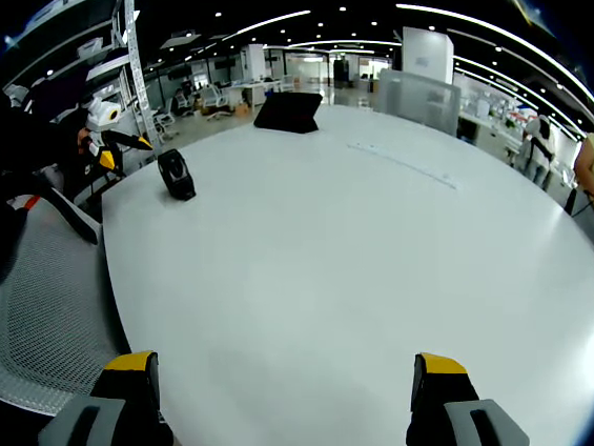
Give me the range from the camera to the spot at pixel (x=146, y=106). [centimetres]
84.3
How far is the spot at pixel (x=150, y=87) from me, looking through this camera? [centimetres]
387.4
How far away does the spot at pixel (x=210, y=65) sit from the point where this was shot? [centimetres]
453.0
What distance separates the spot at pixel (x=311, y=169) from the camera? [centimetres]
42.0
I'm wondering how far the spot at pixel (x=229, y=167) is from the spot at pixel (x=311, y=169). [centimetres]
17.5
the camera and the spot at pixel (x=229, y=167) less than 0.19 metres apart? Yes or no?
no
